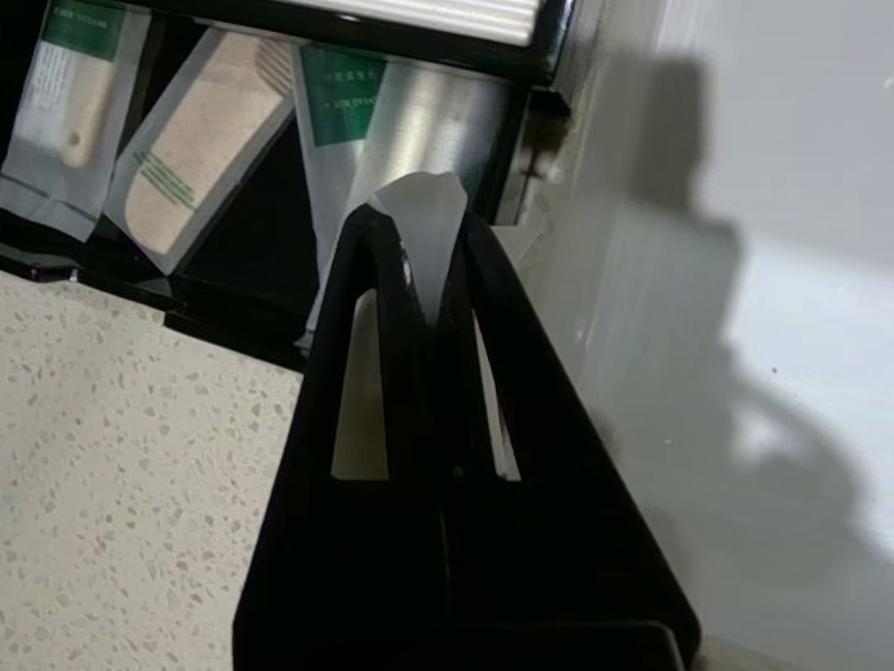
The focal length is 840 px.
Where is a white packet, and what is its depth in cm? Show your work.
Position in the image: (217, 118)
Edge pixels: (153, 108), (246, 173)
Apparent span = √((246 − 153)² + (173 − 108)²) = 113 px
Actual span ≈ 3.8 cm
Depth = focal length × actual span ÷ apparent span = 840 × 3.8 ÷ 113 = 28.2 cm
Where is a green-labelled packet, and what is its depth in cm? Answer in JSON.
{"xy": [342, 76], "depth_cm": 23.0}
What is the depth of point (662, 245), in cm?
35.6
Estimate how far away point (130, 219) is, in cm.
27.4
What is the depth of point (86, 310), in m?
0.306
